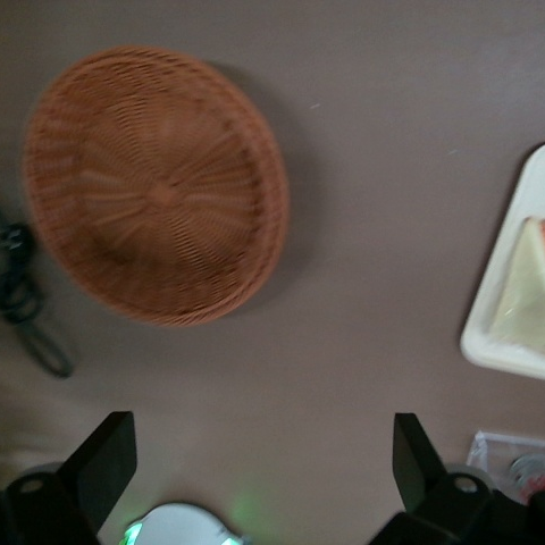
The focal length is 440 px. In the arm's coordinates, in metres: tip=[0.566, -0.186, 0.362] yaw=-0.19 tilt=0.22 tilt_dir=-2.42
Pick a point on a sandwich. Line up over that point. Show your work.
Sandwich: pixel (543, 317)
Where the gripper would land: (331, 219)
Gap right in the image ~ 0.245 m
Gap up in the image ~ -0.108 m
Image right, in the arm's axes = (cos(yaw), sin(yaw)) = (cos(-0.19), sin(-0.19)) = (0.982, -0.189)
Image up, in the arm's axes = (-sin(yaw), cos(yaw)) = (0.189, 0.982)
Move = gap right * image right + gap up * image up = 0.245 * (0.982, -0.189) + (-0.108) * (0.189, 0.982) = (0.220, -0.152) m
New position = tip + move = (0.566, -0.186) + (0.220, -0.152) = (0.786, -0.338) m
Distance to move = sqrt(0.220**2 + (-0.152)**2) = 0.267 m
Lined up before the move (within 0.02 m)? 0.267 >= 0.02, so no
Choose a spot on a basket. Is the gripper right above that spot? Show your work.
Basket: pixel (157, 182)
Where the gripper would land: (331, 219)
Gap right in the image ~ -0.196 m
Gap up in the image ~ 0.041 m
Image right, in the arm's axes = (cos(yaw), sin(yaw)) = (cos(-0.19), sin(-0.19)) = (0.982, -0.189)
Image up, in the arm's axes = (-sin(yaw), cos(yaw)) = (0.189, 0.982)
Move = gap right * image right + gap up * image up = -0.196 * (0.982, -0.189) + 0.041 * (0.189, 0.982) = (-0.185, 0.077) m
New position = tip + move = (0.566, -0.186) + (-0.185, 0.077) = (0.381, -0.109) m
Distance to move = sqrt((-0.185)**2 + 0.077**2) = 0.200 m
Lined up (within 0.02 m)? 0.200 >= 0.02, so no
